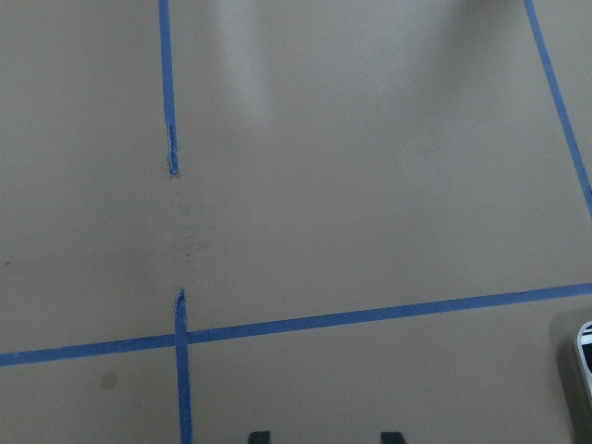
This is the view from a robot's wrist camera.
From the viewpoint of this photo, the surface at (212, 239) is 15.2 inches away.
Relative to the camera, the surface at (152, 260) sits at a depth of 14.9 inches.
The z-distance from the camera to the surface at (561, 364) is 14.8 inches.
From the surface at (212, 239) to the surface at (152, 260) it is 2.2 inches.
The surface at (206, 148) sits 16.1 inches from the camera.
